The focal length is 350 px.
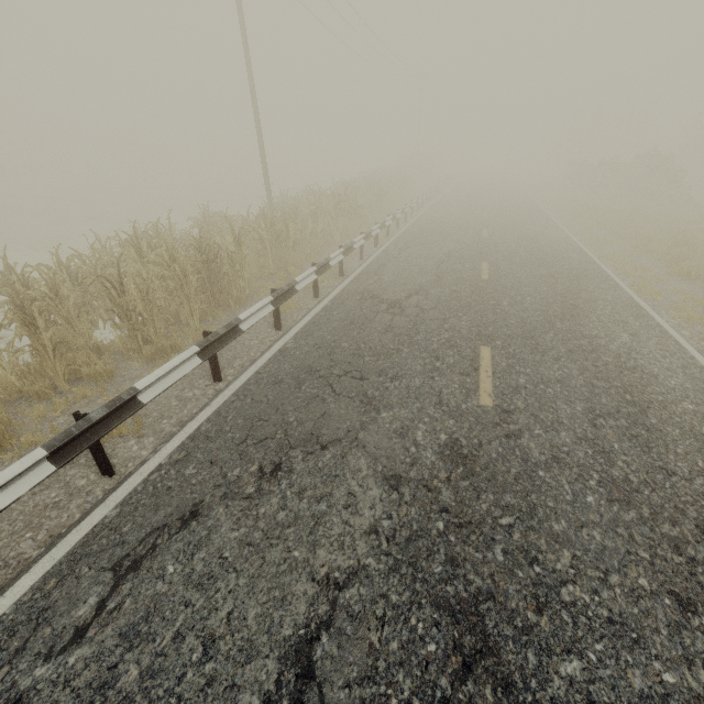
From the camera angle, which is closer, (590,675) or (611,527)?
(590,675)

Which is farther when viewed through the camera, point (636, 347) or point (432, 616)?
point (636, 347)

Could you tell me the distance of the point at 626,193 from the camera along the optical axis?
2753 centimetres

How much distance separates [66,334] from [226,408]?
341cm

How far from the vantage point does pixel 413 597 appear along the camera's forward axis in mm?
2721

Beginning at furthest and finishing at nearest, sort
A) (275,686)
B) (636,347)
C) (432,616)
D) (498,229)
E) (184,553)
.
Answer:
(498,229), (636,347), (184,553), (432,616), (275,686)

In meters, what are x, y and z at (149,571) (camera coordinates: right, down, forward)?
(-1.70, 1.84, 2.95)

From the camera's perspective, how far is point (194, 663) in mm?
2391

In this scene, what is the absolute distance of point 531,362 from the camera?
229 inches

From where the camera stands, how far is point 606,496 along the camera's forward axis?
11.6 ft

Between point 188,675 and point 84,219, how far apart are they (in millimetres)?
28989

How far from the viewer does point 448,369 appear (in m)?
5.61

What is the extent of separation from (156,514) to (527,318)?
7.19 meters

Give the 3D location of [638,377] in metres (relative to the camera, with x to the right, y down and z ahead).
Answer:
(4.48, 0.40, 5.51)

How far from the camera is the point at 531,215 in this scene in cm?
2016

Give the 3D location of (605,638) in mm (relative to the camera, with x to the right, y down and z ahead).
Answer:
(1802, 2037, 2502)

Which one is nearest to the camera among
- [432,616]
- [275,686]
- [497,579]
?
[275,686]

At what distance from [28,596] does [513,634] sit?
376cm

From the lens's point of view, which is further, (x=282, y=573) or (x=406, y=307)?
(x=406, y=307)

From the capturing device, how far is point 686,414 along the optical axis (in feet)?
15.6

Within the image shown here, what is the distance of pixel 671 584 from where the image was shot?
2826 millimetres

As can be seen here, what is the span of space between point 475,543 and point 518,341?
4315mm
